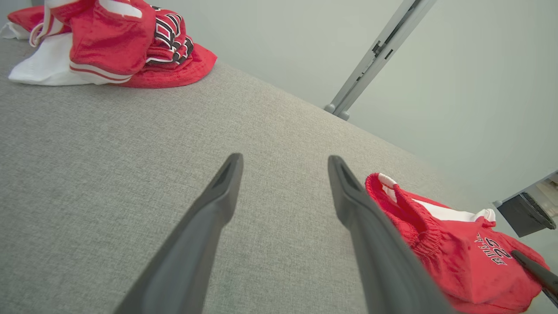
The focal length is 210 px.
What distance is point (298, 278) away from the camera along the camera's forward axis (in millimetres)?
187

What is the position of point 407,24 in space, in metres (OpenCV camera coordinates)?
(0.394, -0.382, 0.644)

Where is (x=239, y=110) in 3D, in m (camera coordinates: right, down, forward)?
(-0.058, -0.054, 0.307)

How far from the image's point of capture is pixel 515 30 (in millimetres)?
613

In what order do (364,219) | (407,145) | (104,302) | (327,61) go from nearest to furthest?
(364,219) → (104,302) → (327,61) → (407,145)

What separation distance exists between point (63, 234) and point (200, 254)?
0.151 metres

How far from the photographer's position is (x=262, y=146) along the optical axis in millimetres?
275

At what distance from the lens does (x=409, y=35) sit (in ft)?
2.175

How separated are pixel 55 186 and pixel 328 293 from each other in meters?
0.243

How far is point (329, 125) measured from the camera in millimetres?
411

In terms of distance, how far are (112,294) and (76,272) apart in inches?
1.07

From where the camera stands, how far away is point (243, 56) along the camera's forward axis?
0.745 m

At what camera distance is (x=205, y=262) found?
0.209 ft

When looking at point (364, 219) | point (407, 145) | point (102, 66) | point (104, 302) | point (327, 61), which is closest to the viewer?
point (364, 219)

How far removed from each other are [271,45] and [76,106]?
62.2 cm

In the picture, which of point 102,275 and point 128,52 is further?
point 128,52

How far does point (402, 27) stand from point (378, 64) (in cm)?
12.4

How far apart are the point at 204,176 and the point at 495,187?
4.493 feet

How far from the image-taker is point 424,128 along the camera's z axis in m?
0.857

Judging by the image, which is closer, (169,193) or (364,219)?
(364,219)

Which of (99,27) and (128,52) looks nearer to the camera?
(99,27)

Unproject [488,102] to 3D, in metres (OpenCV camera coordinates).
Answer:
(0.769, -0.168, 0.756)

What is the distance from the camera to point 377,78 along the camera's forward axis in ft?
2.493
